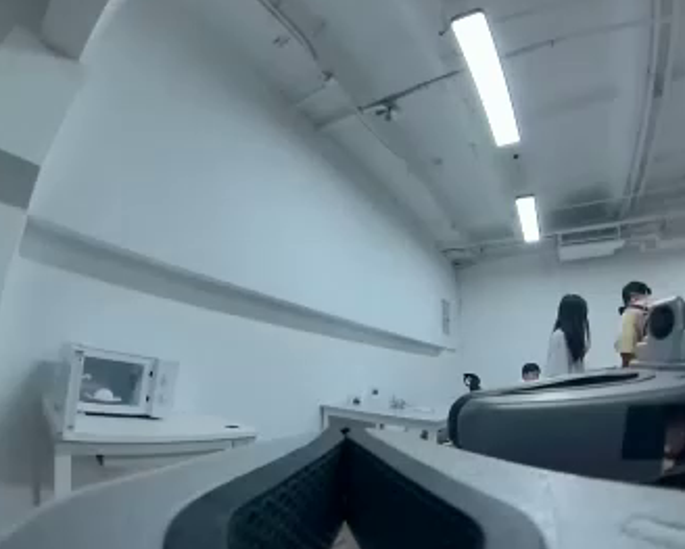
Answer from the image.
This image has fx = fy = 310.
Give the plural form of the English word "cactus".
The plural of "cactus" is "cacti", though "cactuses" is also accepted.
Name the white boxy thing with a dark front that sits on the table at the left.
It looks like a microwave oven.
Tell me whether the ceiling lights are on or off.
The ceiling lights are on.
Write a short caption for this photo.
A wide-angle view from a gripper shows a white-walled room with tables along one side and a few people in the background.
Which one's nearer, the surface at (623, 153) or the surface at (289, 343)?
the surface at (289, 343)
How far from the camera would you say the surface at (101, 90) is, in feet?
4.0 ft
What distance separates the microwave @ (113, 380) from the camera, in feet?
3.5 ft
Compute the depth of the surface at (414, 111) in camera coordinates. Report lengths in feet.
8.9 ft
